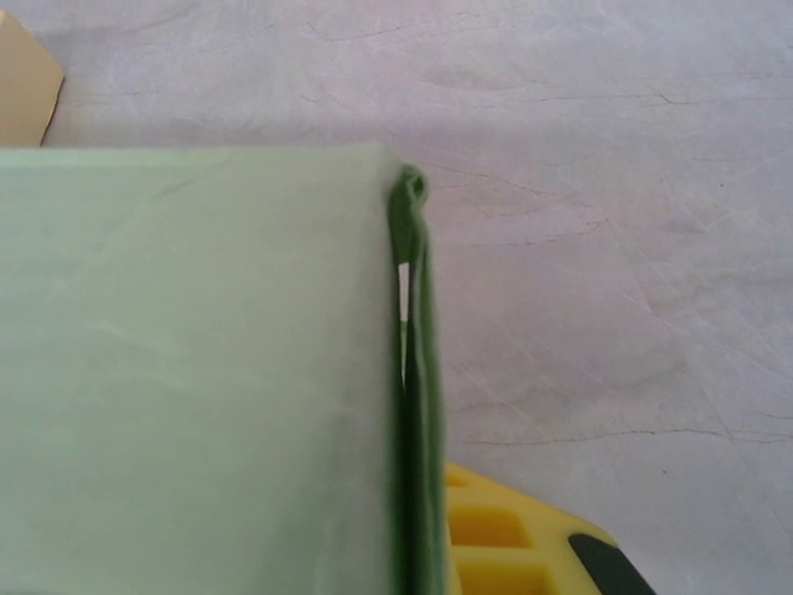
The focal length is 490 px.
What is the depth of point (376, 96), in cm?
23.3
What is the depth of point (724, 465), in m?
0.15
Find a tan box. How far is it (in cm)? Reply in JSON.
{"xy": [31, 74], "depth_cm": 25.9}
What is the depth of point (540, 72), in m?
0.22
